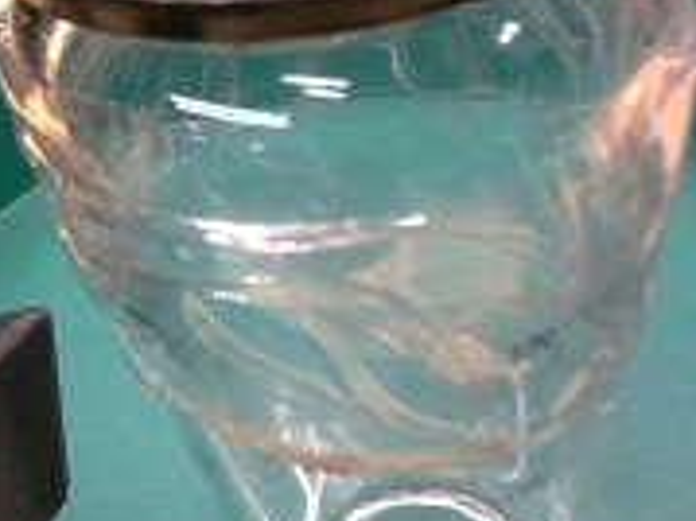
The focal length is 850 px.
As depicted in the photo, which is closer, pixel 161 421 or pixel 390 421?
pixel 390 421

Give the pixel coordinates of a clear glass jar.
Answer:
(375, 390)

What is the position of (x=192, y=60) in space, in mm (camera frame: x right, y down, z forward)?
(-10, -13, 54)

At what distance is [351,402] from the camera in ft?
0.23

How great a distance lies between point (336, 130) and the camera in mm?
56

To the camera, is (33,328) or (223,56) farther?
(33,328)

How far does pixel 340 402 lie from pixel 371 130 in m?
0.03

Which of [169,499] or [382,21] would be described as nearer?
[382,21]

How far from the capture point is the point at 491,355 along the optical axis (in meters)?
0.07

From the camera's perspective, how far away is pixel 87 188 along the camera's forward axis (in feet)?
0.21

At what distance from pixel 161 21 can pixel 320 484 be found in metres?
0.05

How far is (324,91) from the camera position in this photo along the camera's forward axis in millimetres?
54

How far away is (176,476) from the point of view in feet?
0.67

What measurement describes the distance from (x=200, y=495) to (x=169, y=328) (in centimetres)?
14.1

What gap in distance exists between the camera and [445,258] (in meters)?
0.06

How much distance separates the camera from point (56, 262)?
25.8cm

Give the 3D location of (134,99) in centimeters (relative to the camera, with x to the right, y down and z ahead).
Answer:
(-1.4, -1.1, 5.7)

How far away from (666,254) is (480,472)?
0.560 feet
